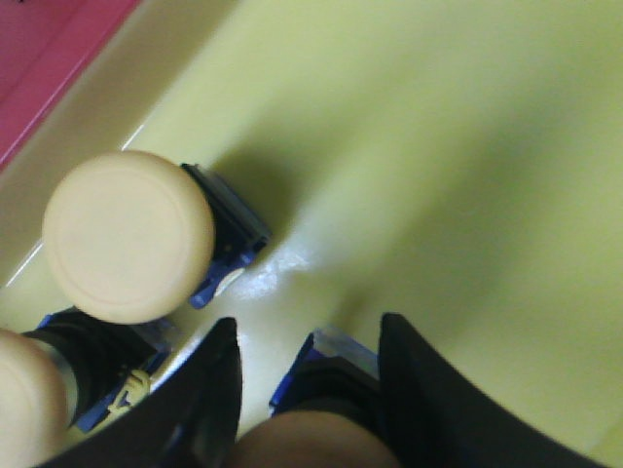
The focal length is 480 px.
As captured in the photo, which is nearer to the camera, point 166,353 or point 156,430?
point 156,430

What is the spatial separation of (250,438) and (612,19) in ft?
0.60

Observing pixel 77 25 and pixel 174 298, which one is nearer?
pixel 174 298

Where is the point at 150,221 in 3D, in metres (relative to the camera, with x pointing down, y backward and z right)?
(0.000, -0.108, -0.035)

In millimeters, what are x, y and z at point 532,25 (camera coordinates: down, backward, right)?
(-70, -173, 80)

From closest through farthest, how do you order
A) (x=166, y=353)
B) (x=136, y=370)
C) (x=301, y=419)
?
(x=301, y=419), (x=136, y=370), (x=166, y=353)

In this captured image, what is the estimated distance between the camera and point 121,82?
0.550 ft

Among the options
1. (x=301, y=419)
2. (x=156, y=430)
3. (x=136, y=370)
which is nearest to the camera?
(x=156, y=430)

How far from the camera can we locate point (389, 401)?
0.10m

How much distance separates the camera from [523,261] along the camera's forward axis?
0.17 metres

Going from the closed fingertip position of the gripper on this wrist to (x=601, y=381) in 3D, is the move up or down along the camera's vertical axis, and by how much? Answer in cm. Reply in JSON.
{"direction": "down", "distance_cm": 2.4}

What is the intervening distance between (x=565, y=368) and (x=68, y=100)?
0.19 m

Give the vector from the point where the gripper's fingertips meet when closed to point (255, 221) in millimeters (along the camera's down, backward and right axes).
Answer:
(-32, -54, -22)

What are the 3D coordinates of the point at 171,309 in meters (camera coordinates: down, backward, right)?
(0.020, -0.111, -0.032)

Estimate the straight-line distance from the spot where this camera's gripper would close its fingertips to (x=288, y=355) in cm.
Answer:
6.6

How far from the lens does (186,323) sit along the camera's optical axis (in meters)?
0.18

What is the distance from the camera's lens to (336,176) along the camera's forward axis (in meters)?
0.18

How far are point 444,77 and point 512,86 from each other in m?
0.02

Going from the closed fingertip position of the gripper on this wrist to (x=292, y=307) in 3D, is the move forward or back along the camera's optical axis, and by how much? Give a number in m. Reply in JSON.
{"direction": "forward", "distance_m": 0.063}

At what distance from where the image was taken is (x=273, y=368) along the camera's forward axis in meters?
0.18

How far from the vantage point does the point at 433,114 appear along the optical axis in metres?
0.17

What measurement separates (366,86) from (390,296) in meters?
0.08

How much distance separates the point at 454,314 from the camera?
0.570 feet

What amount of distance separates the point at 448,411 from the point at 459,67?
13.6cm

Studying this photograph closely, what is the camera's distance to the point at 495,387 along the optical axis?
0.565 feet

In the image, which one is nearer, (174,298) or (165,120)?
(174,298)
